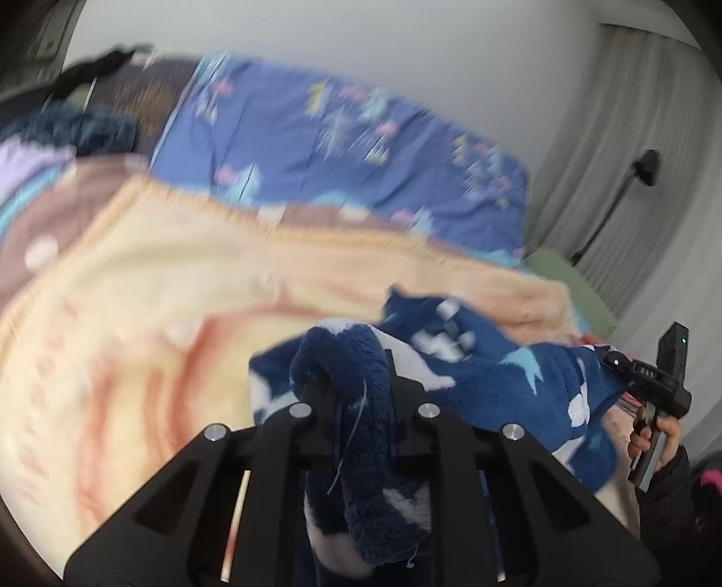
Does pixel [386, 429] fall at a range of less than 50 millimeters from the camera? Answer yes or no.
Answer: No
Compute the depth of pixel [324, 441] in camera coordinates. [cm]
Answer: 6.9
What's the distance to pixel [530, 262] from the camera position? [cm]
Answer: 116.1
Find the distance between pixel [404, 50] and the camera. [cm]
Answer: 82.0
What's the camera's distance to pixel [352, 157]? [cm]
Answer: 85.5
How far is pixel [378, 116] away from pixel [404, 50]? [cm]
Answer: 38.5
